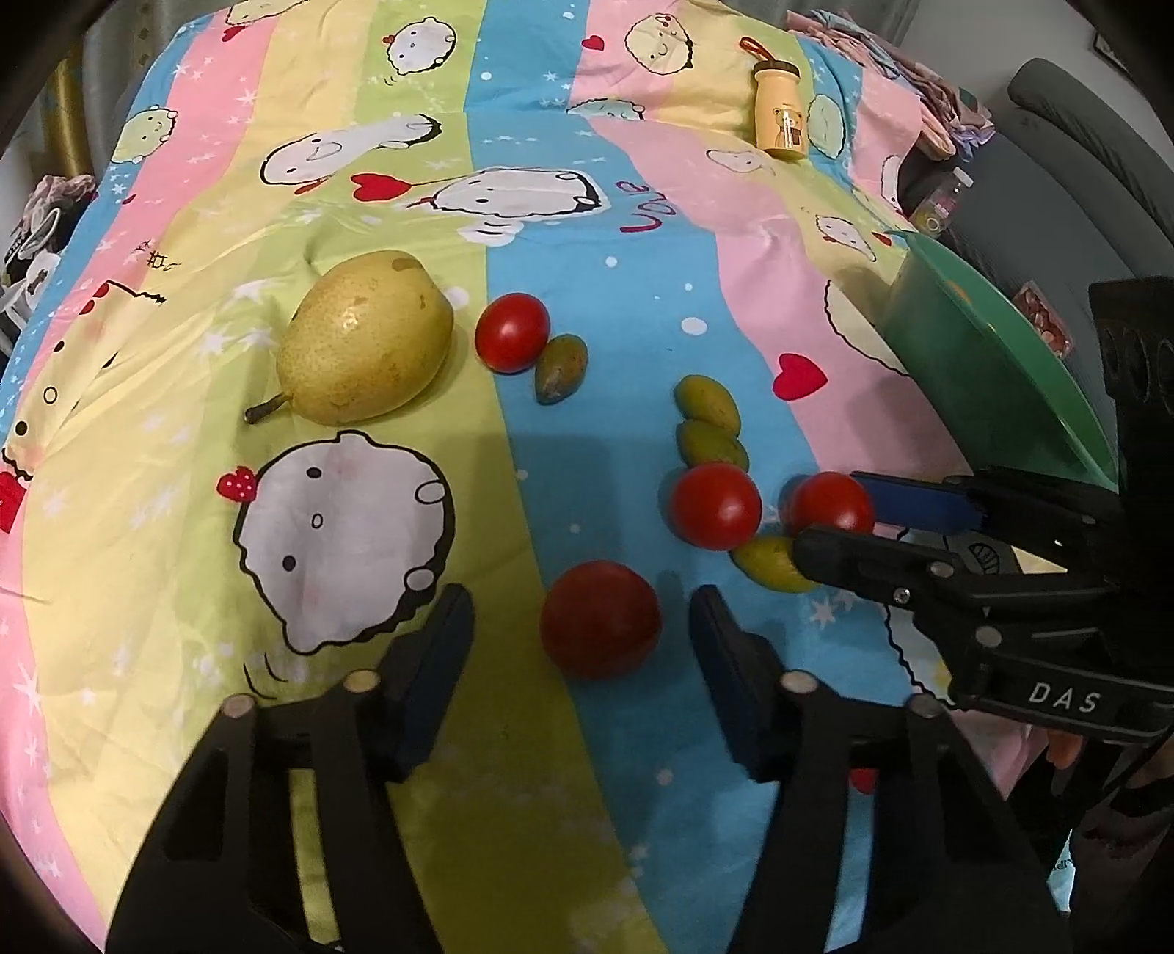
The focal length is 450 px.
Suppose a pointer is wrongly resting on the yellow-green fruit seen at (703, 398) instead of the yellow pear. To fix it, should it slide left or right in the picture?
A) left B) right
A
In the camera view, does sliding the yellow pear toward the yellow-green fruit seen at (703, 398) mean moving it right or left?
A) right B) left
A
